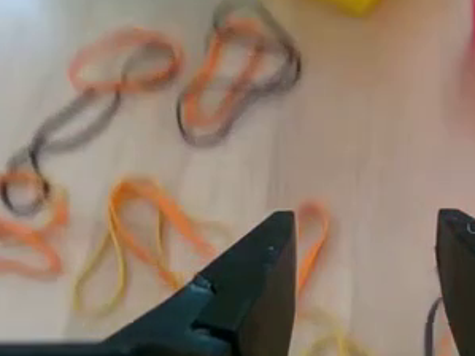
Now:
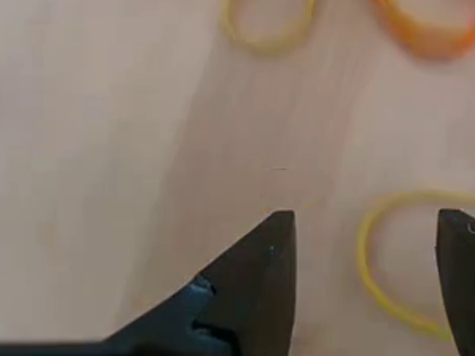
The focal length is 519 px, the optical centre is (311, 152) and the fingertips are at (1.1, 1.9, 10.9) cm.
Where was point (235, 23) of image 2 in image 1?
[80, 301]
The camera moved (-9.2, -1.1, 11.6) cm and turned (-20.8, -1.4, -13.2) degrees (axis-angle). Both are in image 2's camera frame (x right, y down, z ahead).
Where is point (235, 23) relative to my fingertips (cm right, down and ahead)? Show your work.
Same point in image 1: (80, 301)
Lens distortion: small
Without the rotation = (80, 301) rotated by (20.8, 1.4, 13.2) degrees = (93, 56)
Disparity in x = 93 − 235 = -142 px
Pixels from centre = 93 − 311 = -218 px
Depth = (focal length × move right − pixels from centre × move ahead) ÷ disparity = (519 × (-9.2) − (-218) × 11.6) ÷ (-142) = (-4774.8 − (-2528.8)) ÷ (-142) = -2246 ÷ (-142) = 15.8 cm
Right of the camera = (x − centre x) × depth ÷ focal length = (235 − 311) × 15.8 ÷ 519 = -2.3 cm
Down from the camera = (y − centre y) × depth ÷ focal length = (23 − 152) × 15.8 ÷ 519 = -3.9 cm
Offset = (right, down, depth) − fingertips = (-2.3, -3.9, 15.8) − (1.1, 1.9, 10.9) = (-3.4, -5.8, 4.9) cm
Between the fingers? no
